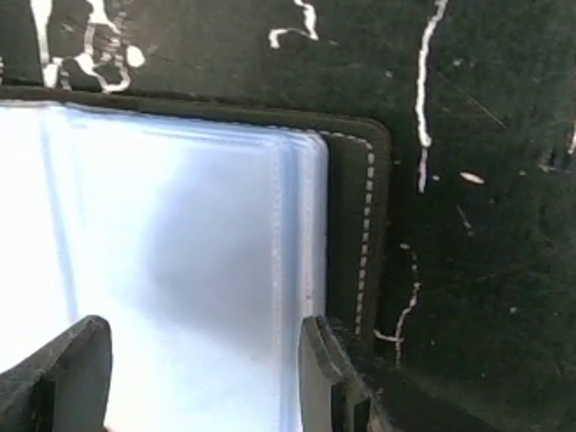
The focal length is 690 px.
**What's the straight distance from pixel [491, 401] over to pixel [11, 14]? I need it in cm. Just the number.**
14.7

**Please tell me the depth of pixel [366, 364] as seen from the camera. I need it in cm. Just the number.**
11.4

**Camera-to-pixel [76, 11] range? I need it in cm. Just the number.**
15.9

**Where along the depth axis is pixel [11, 14], counting from the camera? I need it in cm. Just the number.**
16.5

**How much distance separates the camera from pixel [382, 34]? I need it in cm. Just the number.**
13.8

**What's the camera's distance to pixel [491, 401]? I need it in cm. Just the number.**
16.2

